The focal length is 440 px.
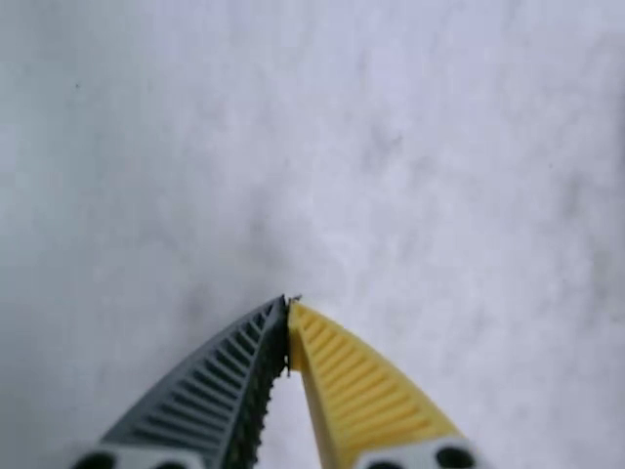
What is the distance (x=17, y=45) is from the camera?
5.26 inches

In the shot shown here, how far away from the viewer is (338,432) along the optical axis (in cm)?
8.4

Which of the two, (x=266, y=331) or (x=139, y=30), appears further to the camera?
(x=139, y=30)

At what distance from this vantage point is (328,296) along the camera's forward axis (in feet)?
0.430

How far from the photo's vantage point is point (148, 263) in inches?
5.33

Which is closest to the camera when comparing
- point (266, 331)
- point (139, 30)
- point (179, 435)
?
point (179, 435)

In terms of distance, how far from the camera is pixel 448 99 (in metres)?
0.123

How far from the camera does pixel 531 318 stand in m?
0.127

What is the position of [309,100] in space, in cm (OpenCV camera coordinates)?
(0.2, -3.7, 12.7)

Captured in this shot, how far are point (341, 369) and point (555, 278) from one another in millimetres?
70

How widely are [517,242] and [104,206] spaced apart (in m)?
0.121

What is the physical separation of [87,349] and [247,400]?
0.074 metres

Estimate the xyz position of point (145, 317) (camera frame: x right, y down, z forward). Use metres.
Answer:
(-0.048, 0.027, 0.137)

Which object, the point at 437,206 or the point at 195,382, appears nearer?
the point at 195,382

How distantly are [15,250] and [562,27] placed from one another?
0.562ft

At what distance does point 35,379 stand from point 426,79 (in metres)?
0.150

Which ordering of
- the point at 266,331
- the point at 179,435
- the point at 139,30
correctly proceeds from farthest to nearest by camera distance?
1. the point at 139,30
2. the point at 266,331
3. the point at 179,435

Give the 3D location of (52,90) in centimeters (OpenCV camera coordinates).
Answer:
(-7.5, -4.1, 13.4)

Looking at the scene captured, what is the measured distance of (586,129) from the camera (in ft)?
0.395

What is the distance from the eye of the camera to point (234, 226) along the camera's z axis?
0.132m

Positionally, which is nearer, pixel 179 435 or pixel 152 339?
pixel 179 435

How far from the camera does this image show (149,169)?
13.3 centimetres

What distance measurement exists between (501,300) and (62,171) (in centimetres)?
13.5
